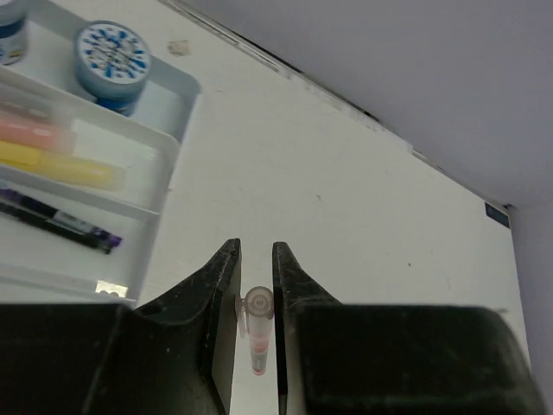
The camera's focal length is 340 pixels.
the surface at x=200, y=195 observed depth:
383 millimetres
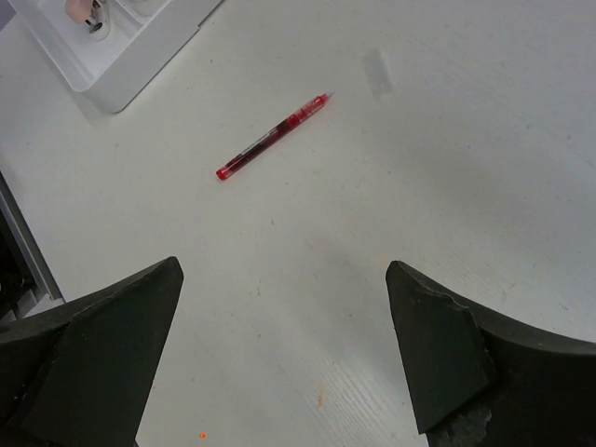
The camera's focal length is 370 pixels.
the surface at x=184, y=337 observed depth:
299 millimetres
